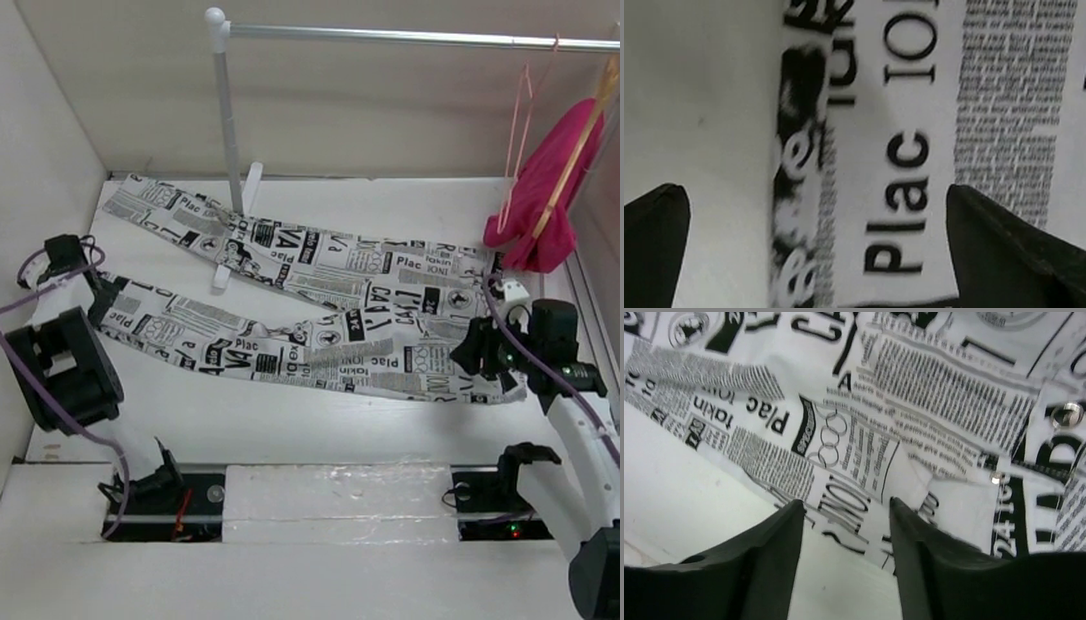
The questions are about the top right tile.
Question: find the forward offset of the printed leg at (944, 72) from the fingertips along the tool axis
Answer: 0.041 meters

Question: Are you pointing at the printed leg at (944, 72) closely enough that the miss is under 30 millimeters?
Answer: no

